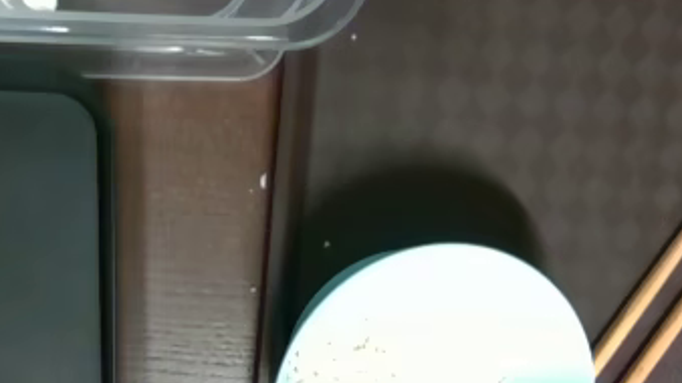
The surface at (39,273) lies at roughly 9.3 in from the camera.
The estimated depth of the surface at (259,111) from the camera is 9.9 in.
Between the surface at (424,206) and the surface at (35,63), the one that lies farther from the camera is the surface at (424,206).
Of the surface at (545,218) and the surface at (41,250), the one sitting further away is the surface at (545,218).
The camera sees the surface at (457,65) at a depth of 10.5 in.
